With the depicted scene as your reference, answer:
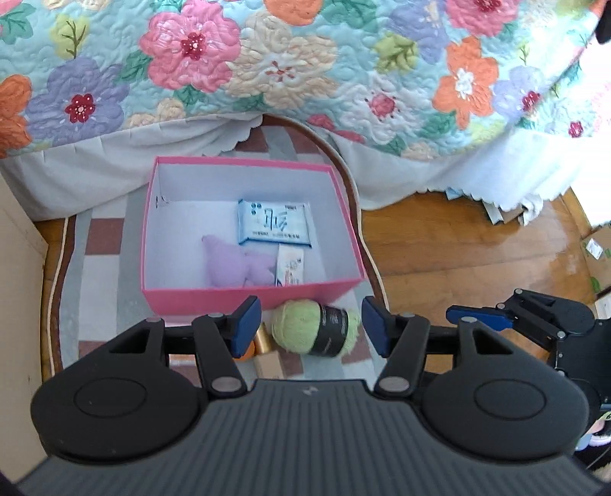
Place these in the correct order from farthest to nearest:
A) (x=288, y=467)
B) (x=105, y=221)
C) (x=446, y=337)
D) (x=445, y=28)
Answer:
(x=105, y=221)
(x=445, y=28)
(x=446, y=337)
(x=288, y=467)

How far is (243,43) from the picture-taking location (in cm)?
29.8

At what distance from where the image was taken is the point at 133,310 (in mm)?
347

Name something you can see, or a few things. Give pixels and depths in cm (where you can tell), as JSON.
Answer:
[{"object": "rug", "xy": [99, 274], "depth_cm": 34.9}, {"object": "purple plush toy", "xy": [232, 265], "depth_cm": 40.9}, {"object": "blue wipes pack", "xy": [273, 224], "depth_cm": 48.1}, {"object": "black band", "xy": [332, 330]}, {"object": "pink box", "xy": [242, 292]}, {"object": "small white packet", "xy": [290, 268], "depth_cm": 44.5}]

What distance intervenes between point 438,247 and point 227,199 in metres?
0.489

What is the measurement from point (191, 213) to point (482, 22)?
586 mm

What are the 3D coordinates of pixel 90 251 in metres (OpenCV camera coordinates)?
(-0.347, 0.025, 0.359)

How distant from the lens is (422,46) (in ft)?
0.956

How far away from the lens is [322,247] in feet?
1.639

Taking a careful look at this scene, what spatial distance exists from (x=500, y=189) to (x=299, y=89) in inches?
21.37

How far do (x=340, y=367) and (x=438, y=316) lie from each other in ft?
0.836

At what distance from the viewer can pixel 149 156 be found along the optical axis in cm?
41.6

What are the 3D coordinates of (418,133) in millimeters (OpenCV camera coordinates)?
(182, -169, 425)

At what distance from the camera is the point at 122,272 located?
14.44 inches

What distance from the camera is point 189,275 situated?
0.405 metres

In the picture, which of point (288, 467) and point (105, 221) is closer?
point (288, 467)

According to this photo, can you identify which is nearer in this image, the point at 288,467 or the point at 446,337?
the point at 288,467

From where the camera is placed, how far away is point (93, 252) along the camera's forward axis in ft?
1.182
